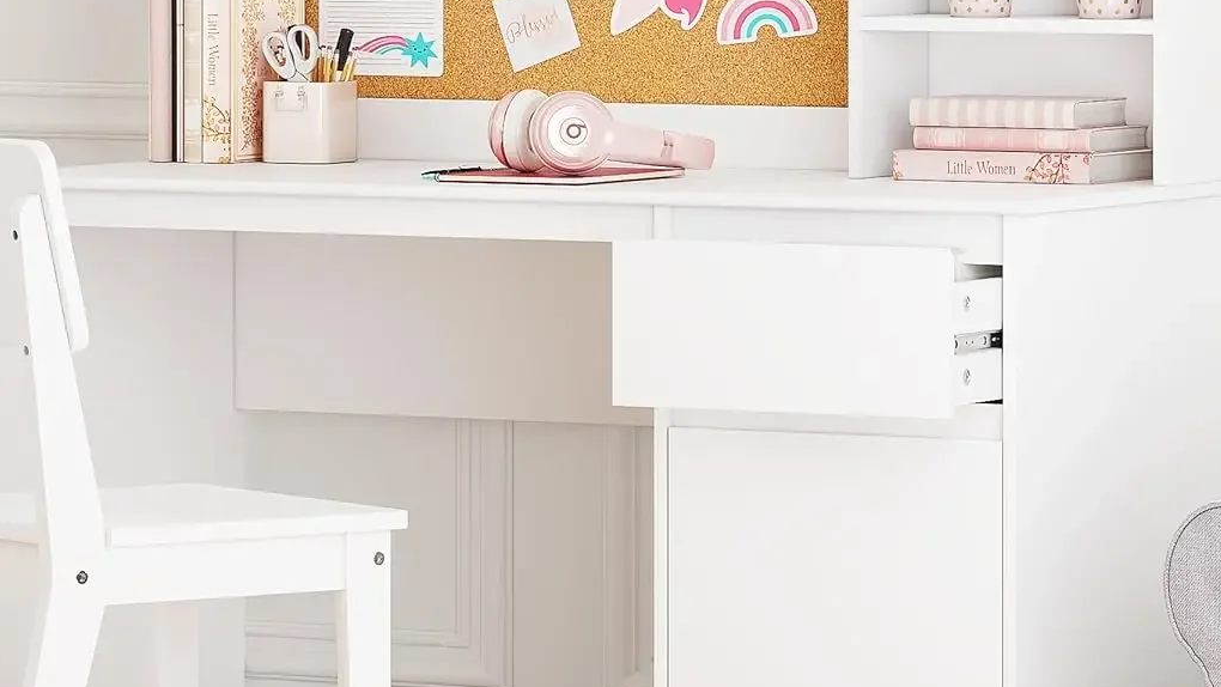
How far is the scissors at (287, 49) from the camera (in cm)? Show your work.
Opposite edges: (262, 53), (320, 53)
True span across the line of sight: about 7.0 cm
Span in pixels = 320 - 262 = 58 px
Focal length: about 5350 px
Depth = focal length * true span / span in pixels = 5350 * 7.0 / 58 = 645.7 cm
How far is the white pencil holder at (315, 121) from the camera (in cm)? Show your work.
Opposite edges: (262, 122), (358, 121)
True span across the line of sight: about 11.5 cm
Span in pixels = sqrt((358 - 262)^2 + (122 - 121)^2) = 96 px
Depth = focal length * true span / span in pixels = 5350 * 11.5 / 96 = 640.9 cm
